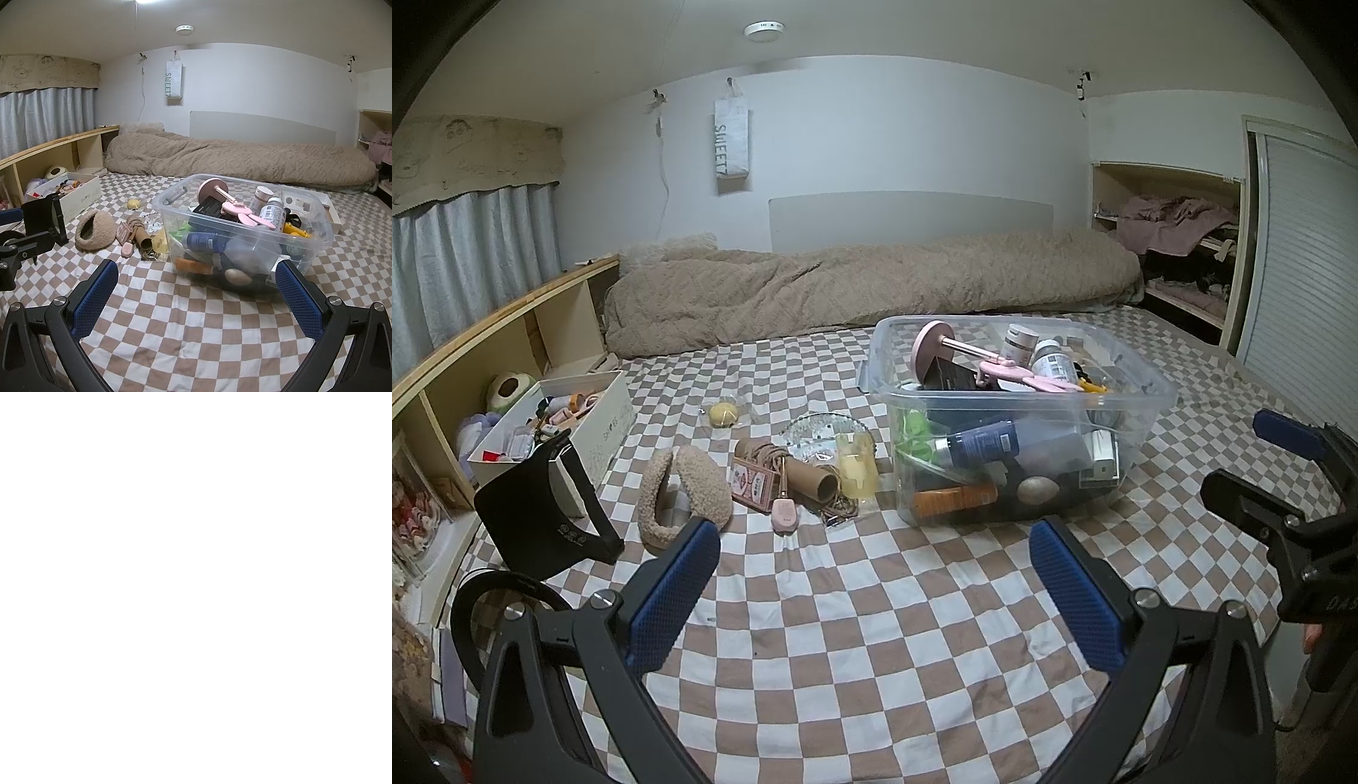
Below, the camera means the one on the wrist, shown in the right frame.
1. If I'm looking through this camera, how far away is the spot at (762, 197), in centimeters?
101 cm
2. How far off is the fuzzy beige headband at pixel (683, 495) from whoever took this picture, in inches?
16 in
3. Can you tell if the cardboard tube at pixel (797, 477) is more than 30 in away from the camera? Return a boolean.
false
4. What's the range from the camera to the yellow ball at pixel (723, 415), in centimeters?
54 cm
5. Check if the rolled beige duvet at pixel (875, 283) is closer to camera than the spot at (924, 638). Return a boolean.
false
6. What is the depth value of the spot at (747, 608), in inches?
11 in
